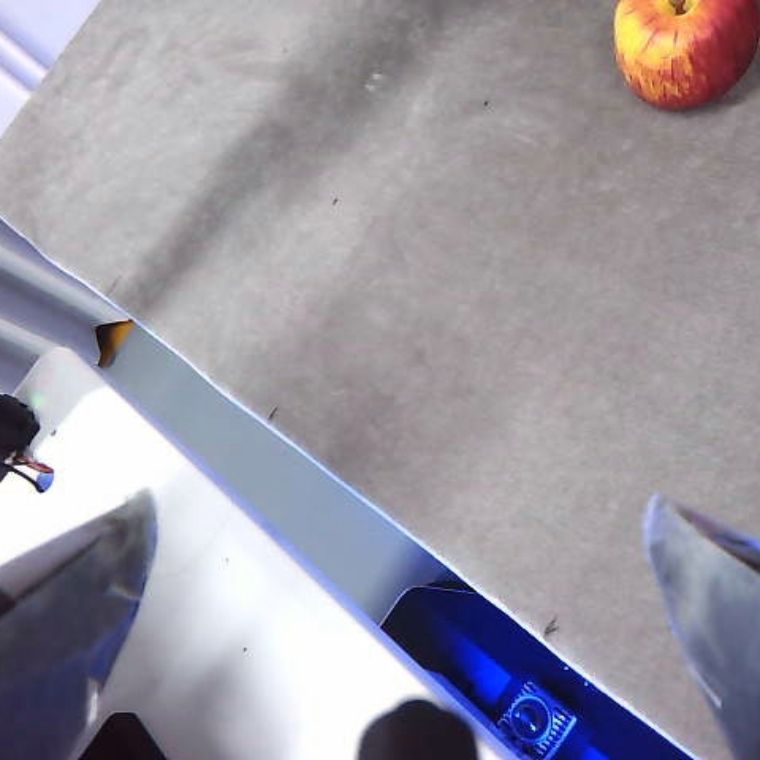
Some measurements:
How far does the hand need to go straight ahead to be even with the apple at (684, 51) (cm)? Roughly is fine.
About 27 centimetres.

In this wrist-cam shot, is the apple at (684, 51) on the left or the right side of the fingers?
Right.

In the wrist camera, up or down from the end effector centerline, how far is the apple at (684, 51) (cm)? Roughly is fine.
9 centimetres up.

